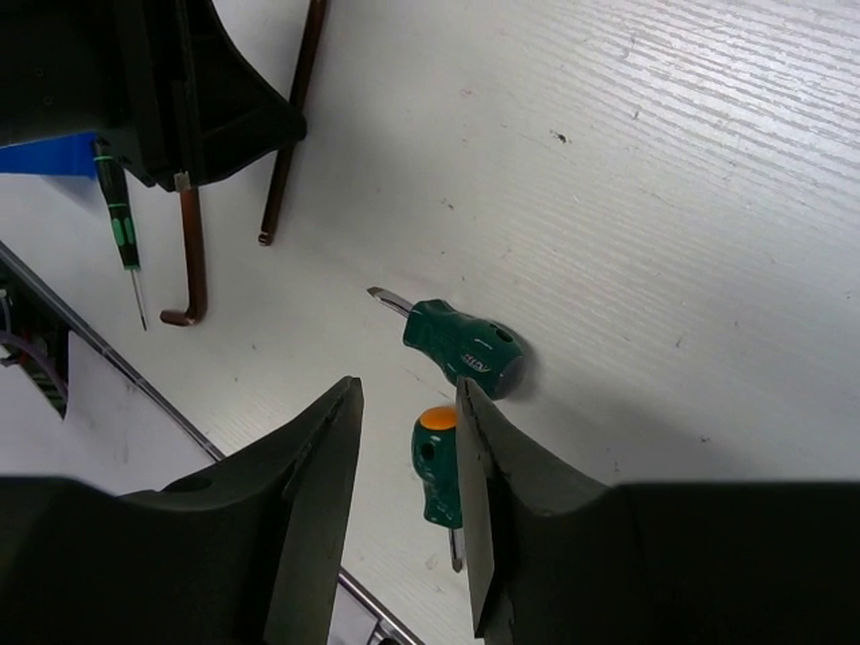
Between the stubby screwdriver seen at (466, 346) and the hex key seen at (278, 178), which sits farther from the robot's fingertips?
Answer: the hex key
The thin green-and-black screwdriver seen at (112, 175): which way does the hex key seen at (278, 178) have to move to get there, right or left?
Answer: left
To drag the thin green-and-black screwdriver seen at (112, 175) across to the stubby screwdriver seen at (466, 346), does it go up or down in the image?
Answer: down
in terms of distance from the camera, is the stubby screwdriver seen at (466, 346) farther or closer than the thin green-and-black screwdriver seen at (112, 175)?
Answer: closer
